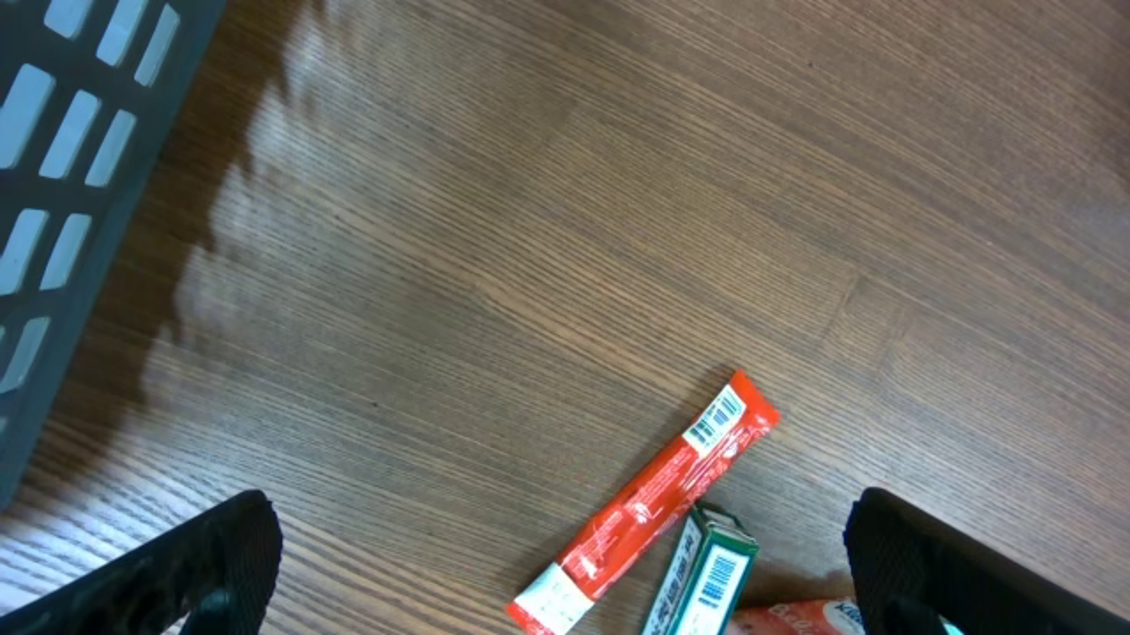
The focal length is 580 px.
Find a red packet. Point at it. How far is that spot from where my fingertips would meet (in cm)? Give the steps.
Where the fingertips would meet: at (560, 522), depth ~ 9.5 cm
Red packet: at (738, 417), depth ~ 27.1 cm
Ahead = object depth - fingertip depth = 27.1 - 9.5 = 17.6 cm
Right of the fingertips ~ 8.3 cm
Down from the fingertips ~ 1.3 cm
Total distance = sqrt(ahead**2 + right**2 + down**2) = sqrt(17.6**2 + 8.3**2 + 1.3**2) = 19.5 cm
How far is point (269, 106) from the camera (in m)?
0.237
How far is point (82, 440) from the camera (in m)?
0.235
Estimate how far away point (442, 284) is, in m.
0.254
